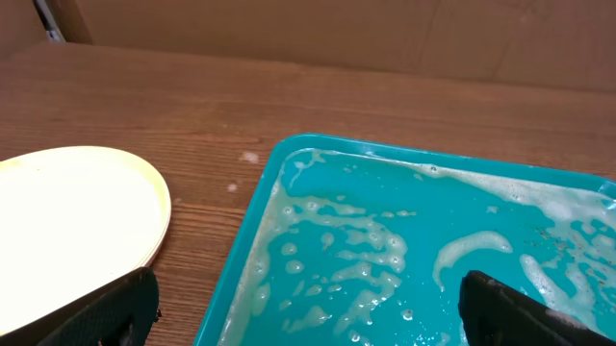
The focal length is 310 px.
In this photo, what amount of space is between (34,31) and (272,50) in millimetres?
465

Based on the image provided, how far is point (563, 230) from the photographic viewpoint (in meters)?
0.305

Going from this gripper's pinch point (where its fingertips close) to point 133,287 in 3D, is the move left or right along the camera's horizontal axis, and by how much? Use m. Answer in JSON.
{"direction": "left", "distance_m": 0.046}

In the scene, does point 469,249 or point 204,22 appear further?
point 204,22

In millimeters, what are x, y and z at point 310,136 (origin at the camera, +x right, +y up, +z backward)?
(2, 44, -377)

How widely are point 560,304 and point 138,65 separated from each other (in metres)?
0.642

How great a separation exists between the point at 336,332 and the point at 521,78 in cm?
59.5

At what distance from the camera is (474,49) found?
1.799 ft

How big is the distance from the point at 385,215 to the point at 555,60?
1.647ft

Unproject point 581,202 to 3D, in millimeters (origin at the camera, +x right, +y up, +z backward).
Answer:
(298, -31, -338)

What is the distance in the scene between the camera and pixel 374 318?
0.229 meters

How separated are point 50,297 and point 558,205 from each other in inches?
18.50

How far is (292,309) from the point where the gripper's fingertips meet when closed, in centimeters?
15.1

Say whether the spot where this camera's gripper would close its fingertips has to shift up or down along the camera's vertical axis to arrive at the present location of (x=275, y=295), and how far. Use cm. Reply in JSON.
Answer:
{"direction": "down", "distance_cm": 5.9}

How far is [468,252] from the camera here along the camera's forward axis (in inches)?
10.99

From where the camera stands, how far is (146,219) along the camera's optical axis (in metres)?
0.276

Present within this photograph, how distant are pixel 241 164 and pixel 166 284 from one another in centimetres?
15.2

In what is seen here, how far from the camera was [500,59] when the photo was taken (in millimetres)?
557

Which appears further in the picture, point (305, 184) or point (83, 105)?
point (83, 105)

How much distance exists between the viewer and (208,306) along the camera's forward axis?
0.709 ft

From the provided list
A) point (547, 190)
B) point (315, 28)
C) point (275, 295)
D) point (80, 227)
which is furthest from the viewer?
point (315, 28)

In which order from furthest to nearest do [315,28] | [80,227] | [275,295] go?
[315,28]
[80,227]
[275,295]

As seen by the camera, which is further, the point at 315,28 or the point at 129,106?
the point at 315,28

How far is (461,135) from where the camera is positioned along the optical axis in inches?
16.94

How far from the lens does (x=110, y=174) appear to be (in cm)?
30.6

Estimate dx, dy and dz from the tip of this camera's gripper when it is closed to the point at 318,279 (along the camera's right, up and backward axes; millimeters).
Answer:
(8, -51, -155)

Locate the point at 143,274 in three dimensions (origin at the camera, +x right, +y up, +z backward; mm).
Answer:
(-47, -29, -88)
